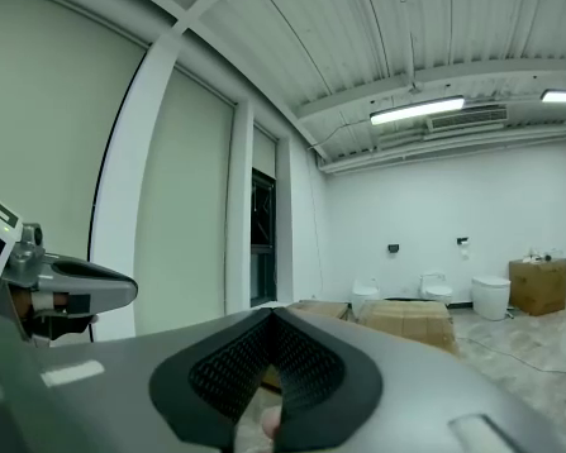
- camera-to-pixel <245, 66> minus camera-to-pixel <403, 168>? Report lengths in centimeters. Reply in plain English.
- Approximately -142 centimeters.
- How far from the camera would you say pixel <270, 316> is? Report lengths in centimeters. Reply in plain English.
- It's about 10 centimeters away.
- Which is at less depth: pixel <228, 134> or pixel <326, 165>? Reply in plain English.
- Pixel <228, 134> is closer to the camera.
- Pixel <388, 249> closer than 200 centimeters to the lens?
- No.
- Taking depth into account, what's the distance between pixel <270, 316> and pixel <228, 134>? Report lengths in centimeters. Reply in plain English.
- The distance is about 194 centimeters.
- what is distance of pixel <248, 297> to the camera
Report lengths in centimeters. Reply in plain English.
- Approximately 151 centimeters.
